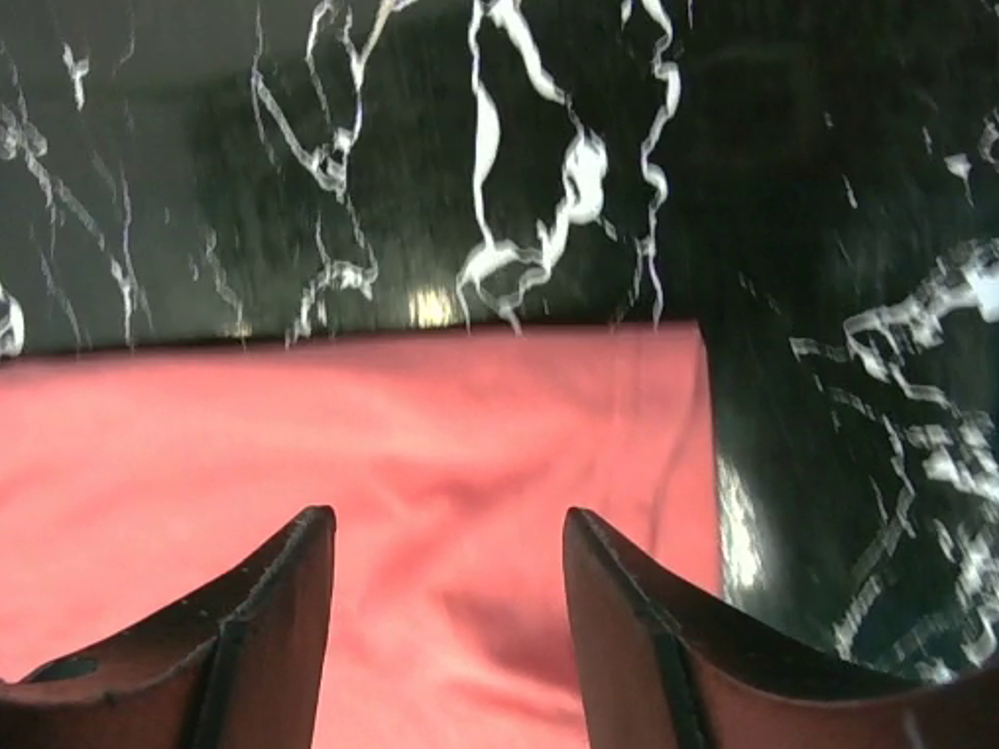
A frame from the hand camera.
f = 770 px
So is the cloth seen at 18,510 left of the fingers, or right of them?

left

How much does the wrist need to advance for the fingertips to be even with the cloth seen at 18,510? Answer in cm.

9.3 centimeters

